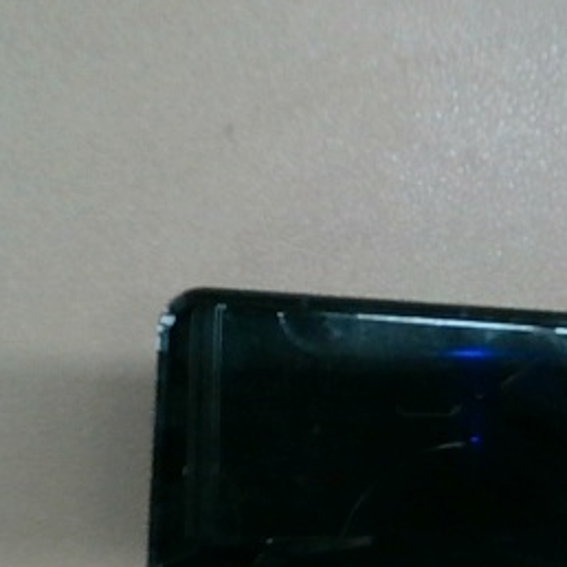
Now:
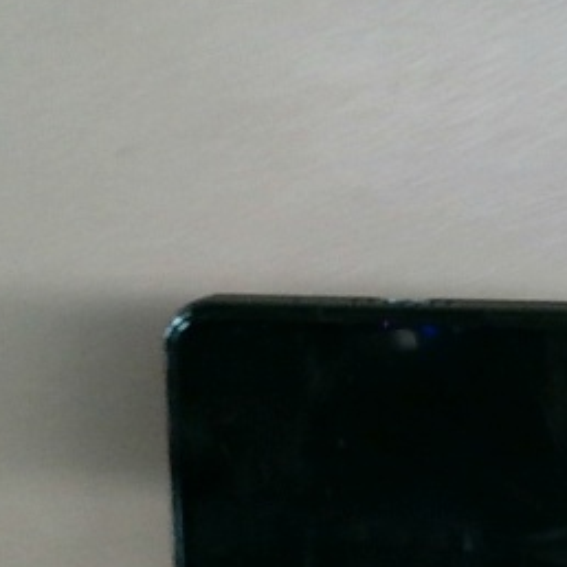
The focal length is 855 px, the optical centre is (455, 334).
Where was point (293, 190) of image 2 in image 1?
[384, 162]
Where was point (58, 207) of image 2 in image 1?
[150, 195]
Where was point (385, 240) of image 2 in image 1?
[480, 207]
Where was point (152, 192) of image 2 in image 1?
[243, 173]
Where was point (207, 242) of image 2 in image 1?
[300, 221]
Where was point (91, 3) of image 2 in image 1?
out of view
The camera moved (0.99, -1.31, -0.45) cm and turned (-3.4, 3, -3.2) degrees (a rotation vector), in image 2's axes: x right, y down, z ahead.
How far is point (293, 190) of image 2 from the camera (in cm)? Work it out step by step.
Same point in image 1: (384, 162)
Lens distortion: small
Without the rotation = (384, 162) rotated by (3.4, -3, 3.2) degrees = (349, 102)
Shift in y = 102 - 190 = -88 px
Pixels from centre = 102 - 334 = -232 px
Depth = (focal length * move down - pixels from centre * move ahead) / shift = (855 * (-1.31) - (-232) * (-0.45)) / (-88) = (-1120.05 - 104.4) / (-88) = -1224.45 / (-88) = 13.9 cm
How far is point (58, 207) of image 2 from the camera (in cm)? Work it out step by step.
Same point in image 1: (150, 195)
Lens distortion: small
Without the rotation = (150, 195) rotated by (3.4, -3, 3.2) degrees = (104, 120)
Shift in y = 120 - 207 = -87 px
Pixels from centre = 120 - 334 = -214 px
Depth = (focal length * move down - pixels from centre * move ahead) / shift = (855 * (-1.31) - (-214) * (-0.45)) / (-87) = (-1120.05 - 96.3) / (-87) = -1216.35 / (-87) = 14.0 cm
